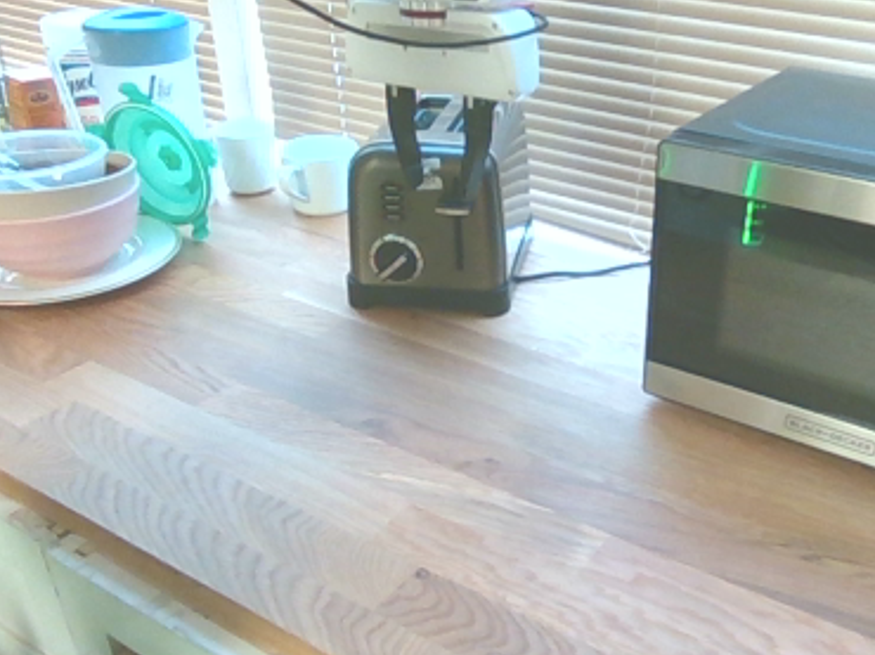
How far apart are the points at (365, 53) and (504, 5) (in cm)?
16.3
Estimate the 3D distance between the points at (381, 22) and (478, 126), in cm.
13.1
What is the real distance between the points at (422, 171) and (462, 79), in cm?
12.5
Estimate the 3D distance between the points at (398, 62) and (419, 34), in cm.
3.6
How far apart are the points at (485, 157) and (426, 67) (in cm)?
9.3
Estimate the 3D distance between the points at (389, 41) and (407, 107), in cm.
6.1
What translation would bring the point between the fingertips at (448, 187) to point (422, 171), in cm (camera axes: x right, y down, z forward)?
-2.7, -1.9, 1.6
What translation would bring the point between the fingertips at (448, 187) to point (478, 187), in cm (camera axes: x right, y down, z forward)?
3.2, 0.5, -3.2
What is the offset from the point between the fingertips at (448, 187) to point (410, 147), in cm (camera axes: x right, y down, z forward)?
-3.5, -3.7, -0.6
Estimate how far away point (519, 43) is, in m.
0.773
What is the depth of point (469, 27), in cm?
79.3
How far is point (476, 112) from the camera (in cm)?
82.8
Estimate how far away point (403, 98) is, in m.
0.870
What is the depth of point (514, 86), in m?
0.786
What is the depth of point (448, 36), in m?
0.809
